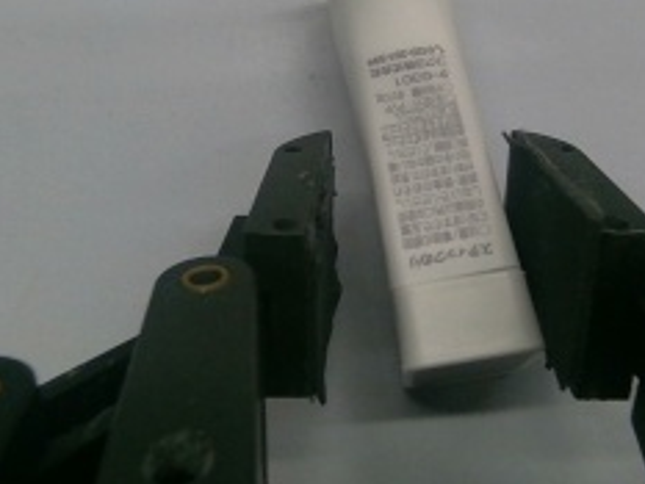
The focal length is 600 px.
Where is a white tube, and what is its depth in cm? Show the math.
Pixel: (424, 161)
Endpoints: (366, 148), (479, 124)
Apparent size = √((479 − 366)² + (148 − 124)²) = 116 px
True size ≈ 1.8 cm
Distance from the camera = focal length × true size ÷ apparent size = 600 × 1.8 ÷ 116 = 9.3 cm
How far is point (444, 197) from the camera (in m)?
0.089
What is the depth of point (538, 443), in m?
0.094
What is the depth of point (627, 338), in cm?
7.0
